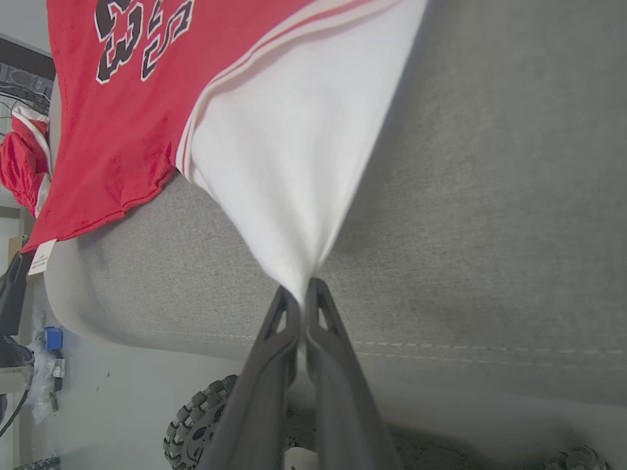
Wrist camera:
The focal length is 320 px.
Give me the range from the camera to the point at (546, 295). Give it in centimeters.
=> Approx. 8.7 centimeters
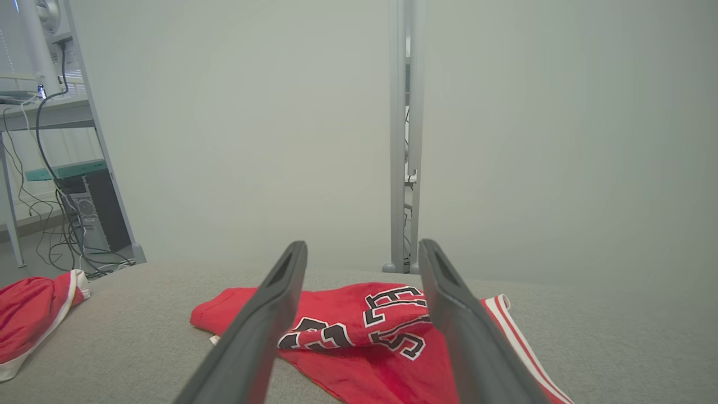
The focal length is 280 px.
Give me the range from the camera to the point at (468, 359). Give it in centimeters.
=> Approx. 6.2 centimeters
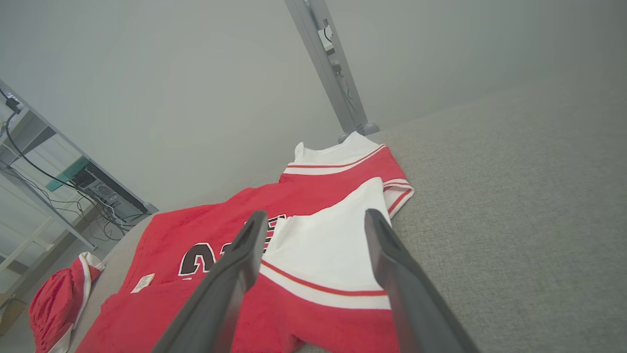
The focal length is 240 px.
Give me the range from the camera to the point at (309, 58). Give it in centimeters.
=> Approx. 56.0 centimeters
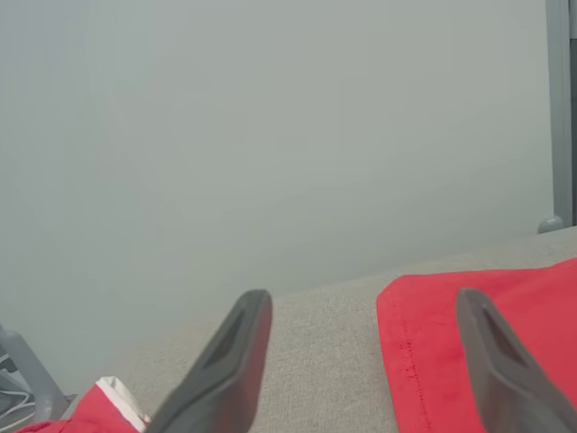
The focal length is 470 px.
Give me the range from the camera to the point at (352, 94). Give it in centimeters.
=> Approx. 63.0 centimeters
